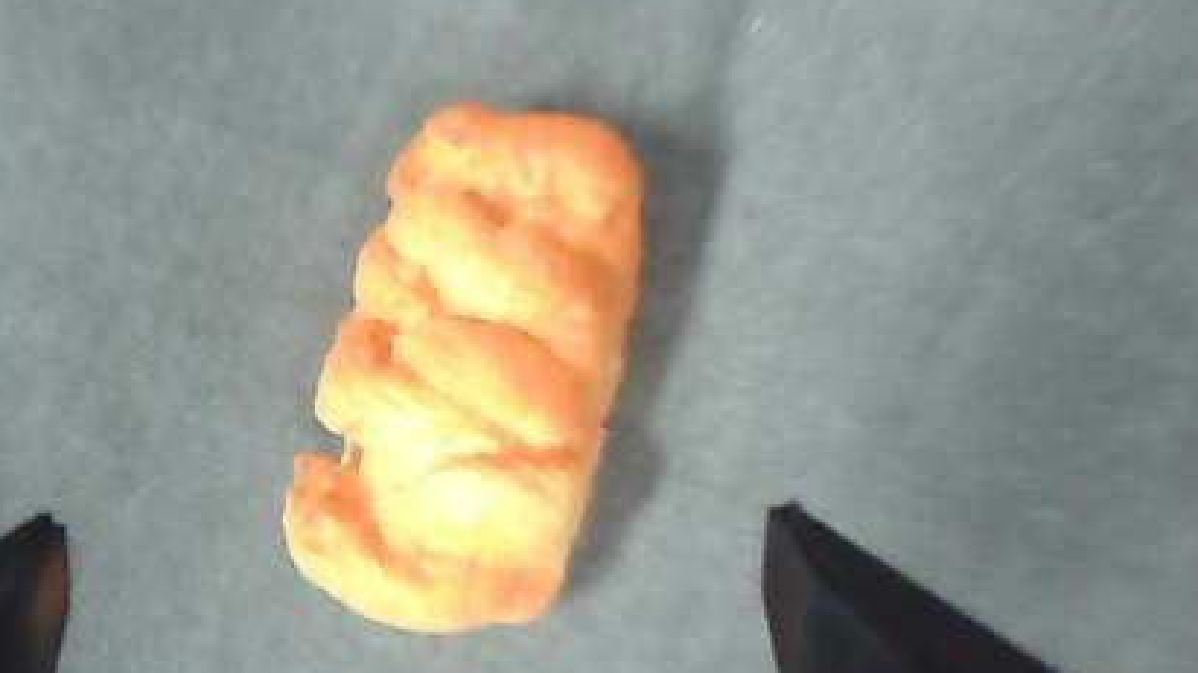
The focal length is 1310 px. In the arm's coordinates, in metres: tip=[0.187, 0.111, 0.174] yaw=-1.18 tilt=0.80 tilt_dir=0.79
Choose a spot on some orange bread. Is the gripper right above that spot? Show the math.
Orange bread: at (467, 386)
Going straight down, the gripper lands at: (702, 650)
Offset right in the image ≈ -0.034 m
Offset up in the image ≈ 0.045 m
Image right, in the arm's axes = (cos(yaw), sin(yaw)) = (cos(-1.18), sin(-1.18)) = (0.381, -0.925)
Image up, in the arm's axes = (-sin(yaw), cos(yaw)) = (0.925, 0.381)
Move = offset right × image right + offset up × image up = -0.034 × (0.381, -0.925) + 0.045 × (0.925, 0.381) = (0.029, 0.049) m
Target = tip + move = (0.187, 0.111) + (0.029, 0.049) = (0.216, 0.160) m
Distance to move = √(0.029² + 0.049²) = 0.057 m
Lined up (within 0.02 m)? 0.057 ≥ 0.02, so no
